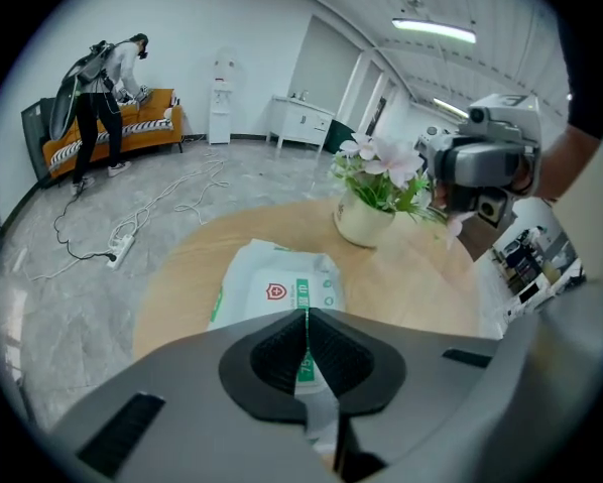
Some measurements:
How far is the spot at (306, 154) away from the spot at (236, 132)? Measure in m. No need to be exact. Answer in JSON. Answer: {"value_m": 1.2}
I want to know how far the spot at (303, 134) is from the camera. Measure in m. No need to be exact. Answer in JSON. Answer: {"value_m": 2.3}
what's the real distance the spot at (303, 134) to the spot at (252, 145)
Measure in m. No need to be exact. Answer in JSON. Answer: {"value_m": 0.9}
